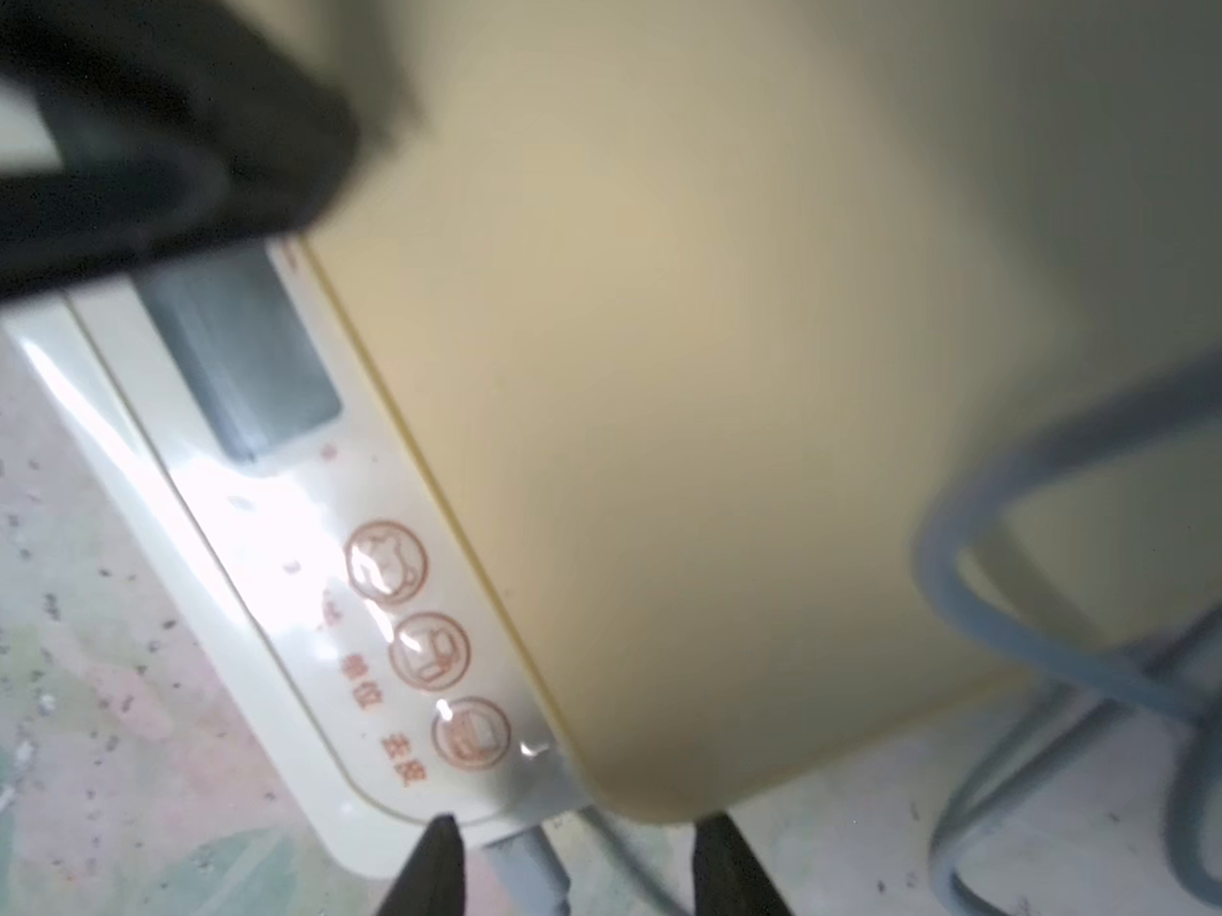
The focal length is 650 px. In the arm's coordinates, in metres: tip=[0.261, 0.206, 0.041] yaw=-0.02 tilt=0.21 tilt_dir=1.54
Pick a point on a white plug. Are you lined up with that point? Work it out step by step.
White plug: at (530, 865)
Where the gripper would land: (566, 733)
Offset right in the image ≈ -0.007 m
Offset up in the image ≈ -0.034 m
Image right, in the arm's axes = (cos(yaw), sin(yaw)) = (cos(-0.02), sin(-0.02)) = (1.000, -0.020)
Image up, in the arm's axes = (-sin(yaw), cos(yaw)) = (0.020, 1.000)
Move = offset right × image right + offset up × image up = -0.007 × (1.000, -0.020) + (-0.034) × (0.020, 1.000) = (-0.008, -0.034) m
Goal = tip + move = (0.261, 0.206) + (-0.008, -0.034) = (0.253, 0.172) m
Length of the move = √((-0.008)² + (-0.034)²) = 0.035 m
Lined up (within 0.02 m)? 0.035 ≥ 0.02, so no
